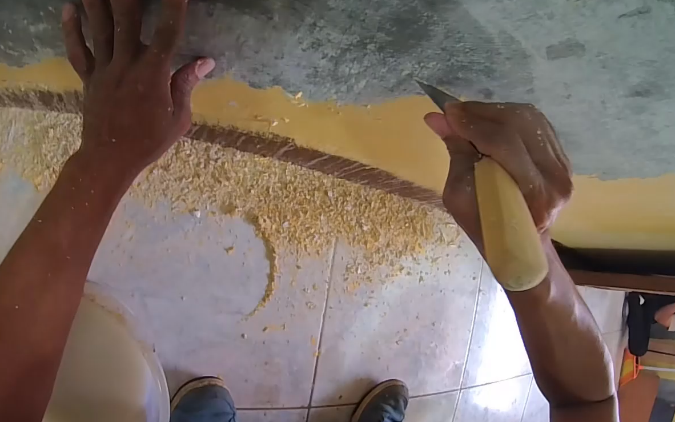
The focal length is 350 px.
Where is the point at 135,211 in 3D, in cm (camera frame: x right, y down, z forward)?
(-26.4, -0.5, 40.6)

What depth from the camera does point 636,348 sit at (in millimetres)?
1416

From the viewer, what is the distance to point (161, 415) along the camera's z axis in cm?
24.8

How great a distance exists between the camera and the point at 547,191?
0.163m

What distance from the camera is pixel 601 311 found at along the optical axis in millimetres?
1220

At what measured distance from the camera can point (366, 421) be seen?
52.3 centimetres

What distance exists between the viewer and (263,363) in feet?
1.582

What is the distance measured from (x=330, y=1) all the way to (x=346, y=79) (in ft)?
0.306

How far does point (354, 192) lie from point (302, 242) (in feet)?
0.409

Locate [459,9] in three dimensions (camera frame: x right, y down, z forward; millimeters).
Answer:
(68, -113, 163)

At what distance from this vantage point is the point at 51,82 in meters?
0.275

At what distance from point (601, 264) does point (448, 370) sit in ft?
1.792

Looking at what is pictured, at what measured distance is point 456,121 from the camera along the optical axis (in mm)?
188

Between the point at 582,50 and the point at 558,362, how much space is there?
0.251 m

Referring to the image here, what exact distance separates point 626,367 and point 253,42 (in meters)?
2.685

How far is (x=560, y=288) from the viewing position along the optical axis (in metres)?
0.232

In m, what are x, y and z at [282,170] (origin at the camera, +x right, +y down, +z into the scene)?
(-0.081, -0.061, 0.519)
